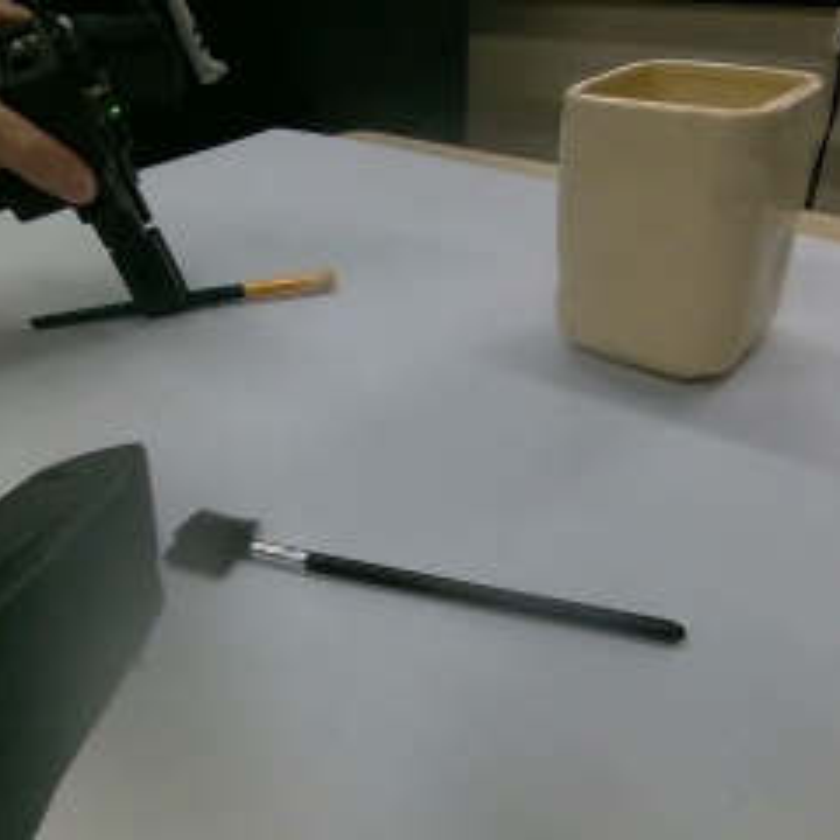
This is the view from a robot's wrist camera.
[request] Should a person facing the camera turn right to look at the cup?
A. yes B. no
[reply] B
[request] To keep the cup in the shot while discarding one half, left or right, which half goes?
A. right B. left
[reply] B
